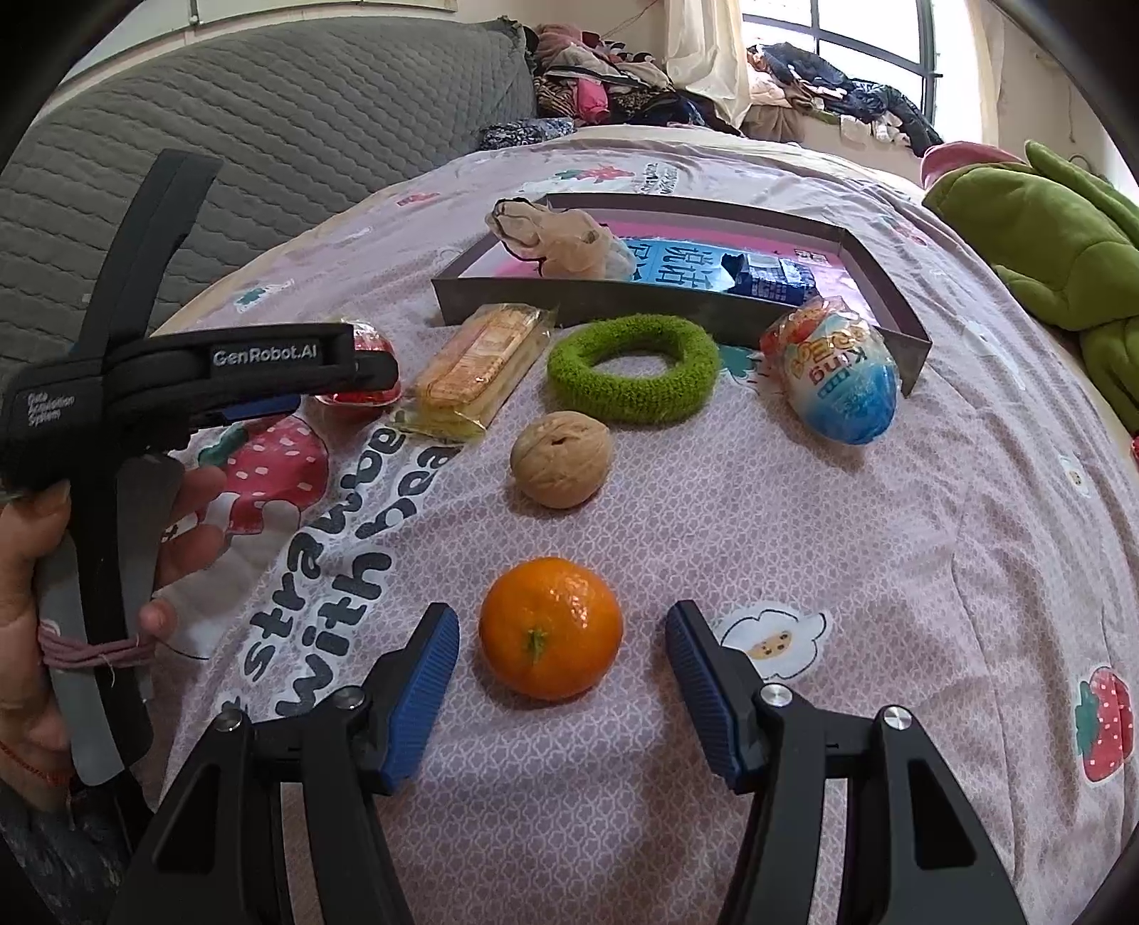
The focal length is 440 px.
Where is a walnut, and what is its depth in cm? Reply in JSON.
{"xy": [562, 459], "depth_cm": 13.8}
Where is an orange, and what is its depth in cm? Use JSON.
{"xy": [549, 627], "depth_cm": 10.2}
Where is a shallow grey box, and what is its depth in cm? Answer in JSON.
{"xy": [712, 316], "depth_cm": 20.6}
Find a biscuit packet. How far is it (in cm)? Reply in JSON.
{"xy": [484, 363], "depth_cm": 18.5}
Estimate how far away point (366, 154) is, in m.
0.671
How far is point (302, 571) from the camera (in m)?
0.147
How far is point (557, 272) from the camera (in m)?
0.263
